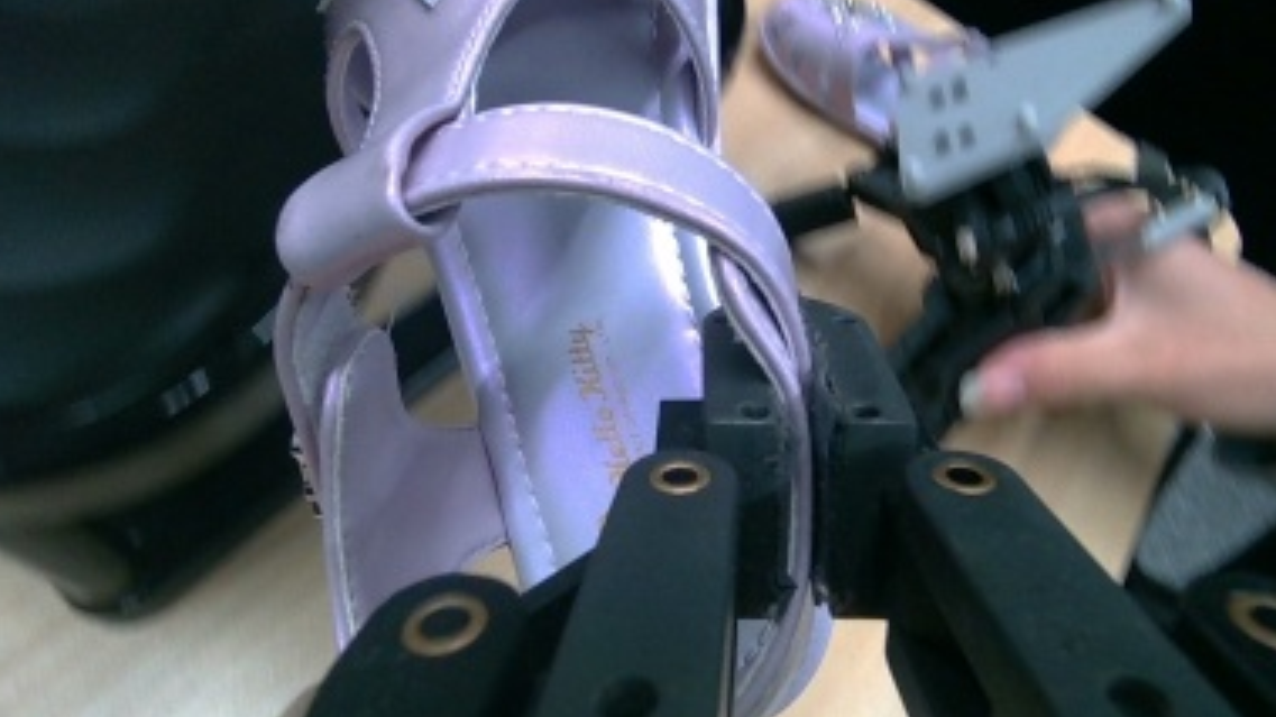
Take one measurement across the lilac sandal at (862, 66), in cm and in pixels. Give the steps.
Actual size ≈ 6.6 cm
Edges: (844, 127), (882, 4)
Size in pixels = sqrt((882 - 844)^2 + (127 - 4)^2) = 129 px
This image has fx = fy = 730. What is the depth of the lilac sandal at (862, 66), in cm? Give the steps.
Distance from the camera = focal length * actual size / size in pixels = 730 * 6.6 / 129 = 37.3 cm
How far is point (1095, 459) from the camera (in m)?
0.327
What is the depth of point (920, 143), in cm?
23.9
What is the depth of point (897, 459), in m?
0.078
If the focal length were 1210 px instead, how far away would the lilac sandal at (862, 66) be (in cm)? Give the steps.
Distance from the camera = focal length * actual size / size in pixels = 1210 * 6.6 / 129 = 61.9 cm
